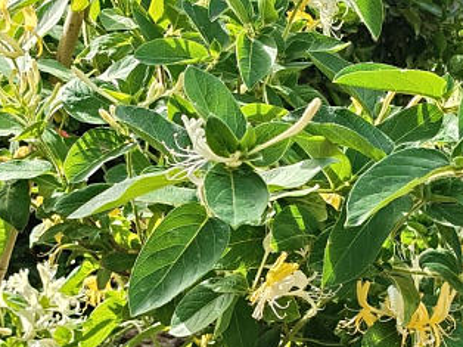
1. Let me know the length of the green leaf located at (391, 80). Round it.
8 cm
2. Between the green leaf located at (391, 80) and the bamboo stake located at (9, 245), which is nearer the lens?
The green leaf
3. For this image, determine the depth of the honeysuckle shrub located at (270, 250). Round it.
105 cm
